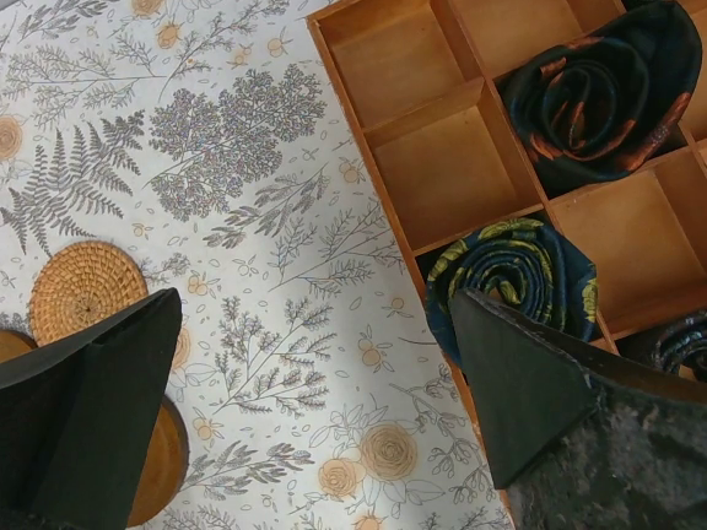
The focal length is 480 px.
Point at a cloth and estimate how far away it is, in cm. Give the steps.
Position in the image: (593, 106)
Endpoints: (586, 37), (644, 162)
Size in pixels = sqrt((644 - 586)**2 + (162 - 37)**2) = 138 px
Physical size ~ 7.7 cm
Depth = focal length * physical size / size in pixels = 480 * 7.7 / 138 = 26.8 cm
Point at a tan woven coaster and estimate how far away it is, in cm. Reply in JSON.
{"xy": [88, 281], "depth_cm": 38.2}
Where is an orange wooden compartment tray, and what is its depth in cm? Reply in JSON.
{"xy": [416, 48], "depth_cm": 34.4}
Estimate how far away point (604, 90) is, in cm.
27.3
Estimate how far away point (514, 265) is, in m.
0.284
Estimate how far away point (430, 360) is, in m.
0.330
